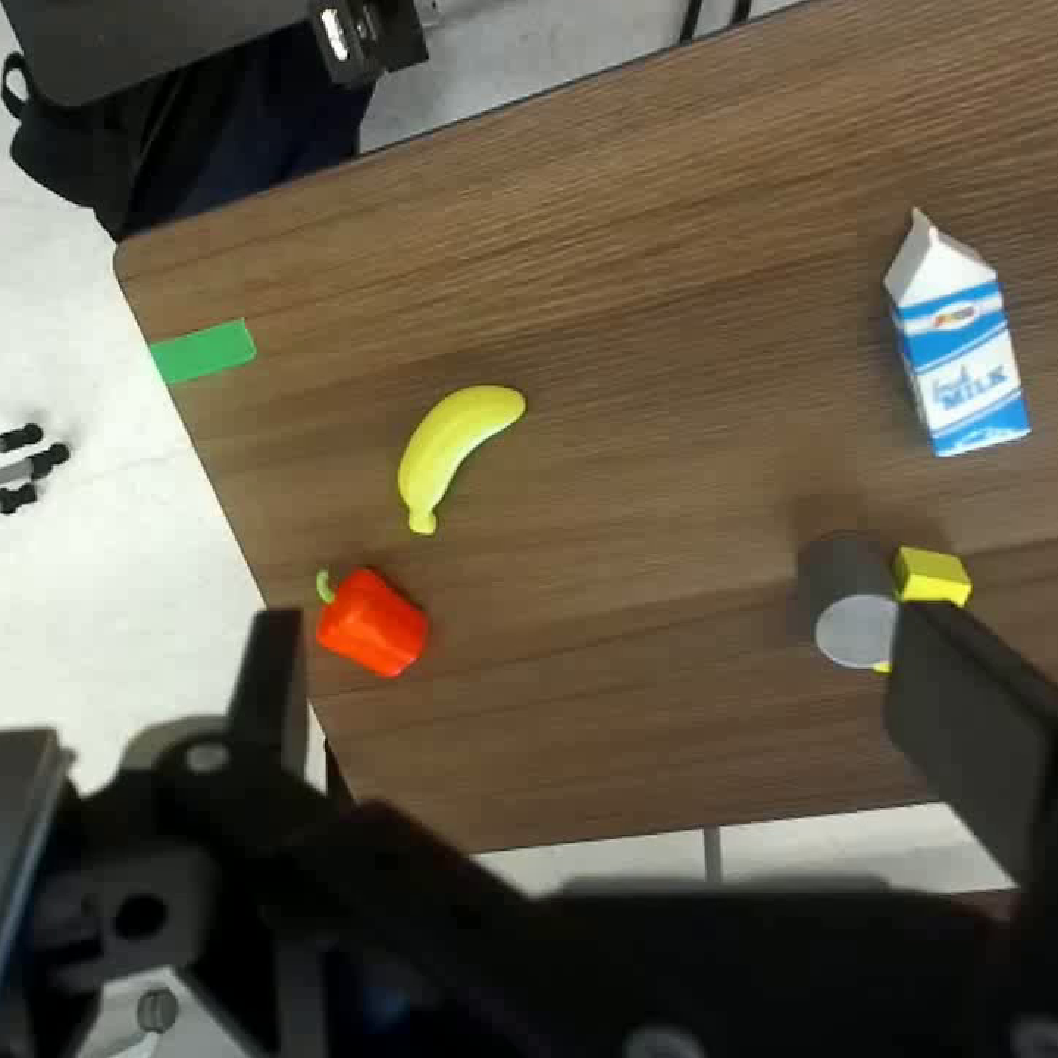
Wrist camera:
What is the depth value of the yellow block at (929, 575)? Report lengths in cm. around 54.1 centimeters
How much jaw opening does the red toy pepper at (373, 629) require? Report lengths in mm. around 65 millimeters
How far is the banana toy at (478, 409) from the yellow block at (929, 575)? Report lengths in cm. around 24.2 centimeters
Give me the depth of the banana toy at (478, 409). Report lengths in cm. around 56.2 centimeters
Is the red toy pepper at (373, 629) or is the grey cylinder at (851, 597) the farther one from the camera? the red toy pepper
